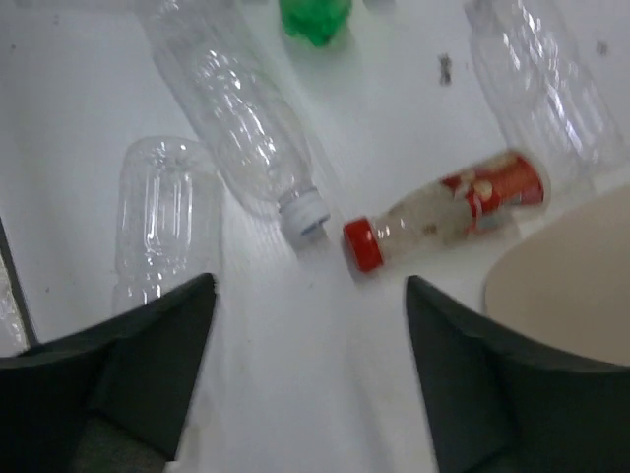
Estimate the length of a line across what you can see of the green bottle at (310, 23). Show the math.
Actual size ≈ 5.2 cm
Opposite edges: (283, 23), (345, 23)
Size in pixels = 345 - 283 = 62 px
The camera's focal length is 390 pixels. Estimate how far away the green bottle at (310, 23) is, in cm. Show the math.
Depth = focal length × actual size / size in pixels = 390 × 5.2 / 62 = 32.7 cm
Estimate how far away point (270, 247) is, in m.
0.304
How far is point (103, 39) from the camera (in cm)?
32.2
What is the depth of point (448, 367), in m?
0.096
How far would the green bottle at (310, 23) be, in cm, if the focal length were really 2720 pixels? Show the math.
Depth = focal length × actual size / size in pixels = 2720 × 5.2 / 62 = 228.1 cm
